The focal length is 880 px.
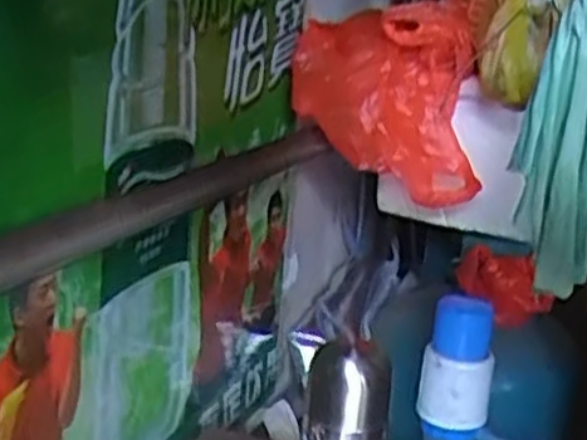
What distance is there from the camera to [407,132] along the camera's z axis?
1.187 metres

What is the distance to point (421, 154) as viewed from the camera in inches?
46.05

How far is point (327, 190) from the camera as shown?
1.554 m

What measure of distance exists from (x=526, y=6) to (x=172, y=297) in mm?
539

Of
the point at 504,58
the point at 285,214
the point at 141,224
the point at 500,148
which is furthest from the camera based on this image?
the point at 285,214

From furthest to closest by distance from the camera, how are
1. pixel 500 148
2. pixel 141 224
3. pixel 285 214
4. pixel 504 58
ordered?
pixel 285 214 > pixel 500 148 > pixel 504 58 > pixel 141 224

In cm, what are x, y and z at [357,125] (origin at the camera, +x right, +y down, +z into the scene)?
(8.8, -13.0, 119.7)

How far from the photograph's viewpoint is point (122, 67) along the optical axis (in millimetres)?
805

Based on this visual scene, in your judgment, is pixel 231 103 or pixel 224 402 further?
pixel 224 402

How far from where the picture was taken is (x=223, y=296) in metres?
1.125

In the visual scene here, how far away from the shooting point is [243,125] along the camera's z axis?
111.9cm

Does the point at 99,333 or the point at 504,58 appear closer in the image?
the point at 99,333

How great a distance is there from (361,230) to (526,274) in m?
0.520

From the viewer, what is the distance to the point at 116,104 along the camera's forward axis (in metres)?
0.795

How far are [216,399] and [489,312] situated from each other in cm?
39.6

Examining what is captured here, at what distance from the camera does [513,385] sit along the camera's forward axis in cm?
125.0

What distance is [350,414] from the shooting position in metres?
0.630

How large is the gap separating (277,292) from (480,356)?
42.0 cm

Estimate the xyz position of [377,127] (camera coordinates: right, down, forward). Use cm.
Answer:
(11.2, -12.2, 116.0)

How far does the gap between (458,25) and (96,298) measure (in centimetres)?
61.0

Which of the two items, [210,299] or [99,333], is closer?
[99,333]

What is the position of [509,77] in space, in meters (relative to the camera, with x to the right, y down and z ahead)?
(0.259, -0.171, 1.046)

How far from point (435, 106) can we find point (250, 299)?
14.51 inches
